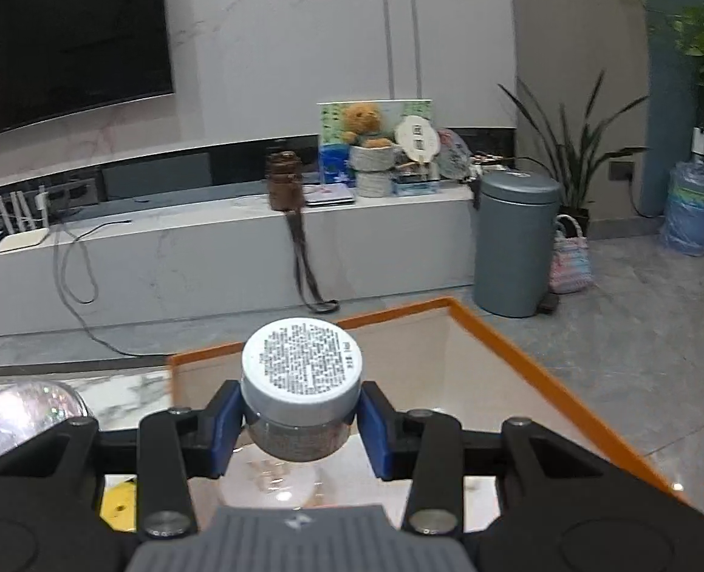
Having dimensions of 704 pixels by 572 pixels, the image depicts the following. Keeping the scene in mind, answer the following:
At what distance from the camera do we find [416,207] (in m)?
1.36

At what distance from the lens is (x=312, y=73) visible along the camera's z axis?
1385mm

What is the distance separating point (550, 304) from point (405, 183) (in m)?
0.60

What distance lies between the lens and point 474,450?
0.295 ft

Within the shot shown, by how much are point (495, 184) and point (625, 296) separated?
2.211 ft

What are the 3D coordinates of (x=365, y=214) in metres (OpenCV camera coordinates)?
(0.043, -0.210, 1.344)

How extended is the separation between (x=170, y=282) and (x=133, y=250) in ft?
0.51

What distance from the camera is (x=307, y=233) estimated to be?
1335 millimetres

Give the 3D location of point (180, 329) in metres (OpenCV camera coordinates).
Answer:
(-0.528, 0.136, 1.345)

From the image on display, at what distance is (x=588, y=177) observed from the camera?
1473mm

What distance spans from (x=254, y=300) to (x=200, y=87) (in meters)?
0.72

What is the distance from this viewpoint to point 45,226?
132.7 cm

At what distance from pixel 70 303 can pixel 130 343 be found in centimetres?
27.0

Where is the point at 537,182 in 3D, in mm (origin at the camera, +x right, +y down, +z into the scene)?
(525, -287, 1189)

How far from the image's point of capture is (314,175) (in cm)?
154.5

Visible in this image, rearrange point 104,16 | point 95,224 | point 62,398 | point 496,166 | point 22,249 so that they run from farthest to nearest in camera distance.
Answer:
1. point 496,166
2. point 95,224
3. point 22,249
4. point 104,16
5. point 62,398

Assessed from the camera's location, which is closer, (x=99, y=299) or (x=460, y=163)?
(x=99, y=299)

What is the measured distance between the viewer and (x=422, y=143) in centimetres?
146.0

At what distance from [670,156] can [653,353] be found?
123.6 cm

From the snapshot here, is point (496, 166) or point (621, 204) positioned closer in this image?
point (496, 166)

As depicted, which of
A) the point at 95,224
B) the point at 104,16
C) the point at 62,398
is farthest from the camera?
the point at 95,224

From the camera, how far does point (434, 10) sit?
1.36 meters

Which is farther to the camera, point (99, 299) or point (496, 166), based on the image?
point (496, 166)
